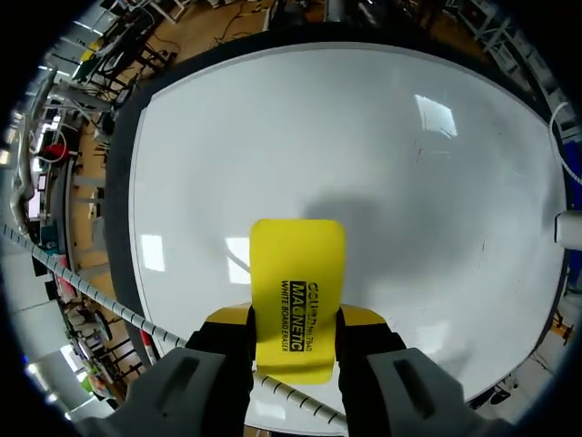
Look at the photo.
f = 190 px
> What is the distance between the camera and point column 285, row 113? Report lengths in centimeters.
16.0
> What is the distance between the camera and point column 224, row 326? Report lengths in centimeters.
7.2
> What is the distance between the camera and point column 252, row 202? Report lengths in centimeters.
16.9
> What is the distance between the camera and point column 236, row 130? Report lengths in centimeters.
16.9
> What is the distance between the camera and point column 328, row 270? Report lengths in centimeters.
8.9
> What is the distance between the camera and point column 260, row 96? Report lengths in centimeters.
16.3
